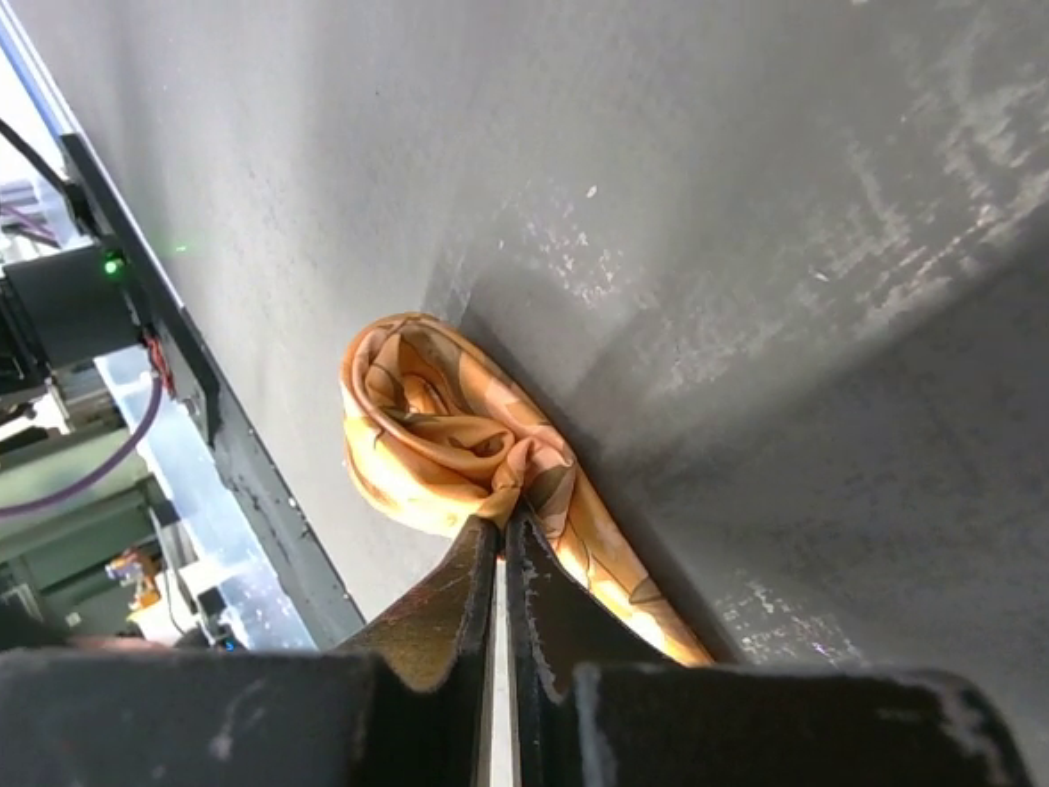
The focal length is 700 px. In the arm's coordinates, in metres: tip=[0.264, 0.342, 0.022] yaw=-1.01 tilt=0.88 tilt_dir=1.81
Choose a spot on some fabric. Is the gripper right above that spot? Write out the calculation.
Fabric: at (444, 440)
Where the gripper would land: (544, 501)
Offset right in the image ≈ -0.010 m
Offset up in the image ≈ 0.020 m
Image right, in the arm's axes = (cos(yaw), sin(yaw)) = (cos(-1.01), sin(-1.01)) = (0.532, -0.847)
Image up, in the arm's axes = (-sin(yaw), cos(yaw)) = (0.847, 0.532)
Move = offset right × image right + offset up × image up = -0.010 × (0.532, -0.847) + 0.020 × (0.847, 0.532) = (0.012, 0.019) m
Target = tip + move = (0.264, 0.342) + (0.012, 0.019) = (0.276, 0.361) m
Length of the move = √(0.012² + 0.019²) = 0.022 m
Lined up (within 0.02 m)? 0.022 ≥ 0.02, so no
